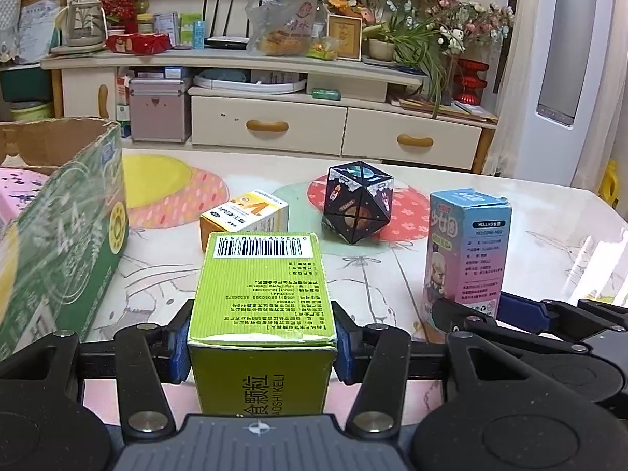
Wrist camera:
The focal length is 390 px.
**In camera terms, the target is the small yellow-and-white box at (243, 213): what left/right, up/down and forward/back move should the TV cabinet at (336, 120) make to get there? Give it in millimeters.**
Left by 251 mm, down by 316 mm, back by 975 mm

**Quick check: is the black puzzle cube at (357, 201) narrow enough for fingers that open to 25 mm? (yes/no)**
No

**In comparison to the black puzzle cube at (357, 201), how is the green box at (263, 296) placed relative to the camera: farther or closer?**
Closer

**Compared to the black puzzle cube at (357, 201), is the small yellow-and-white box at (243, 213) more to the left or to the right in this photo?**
Left

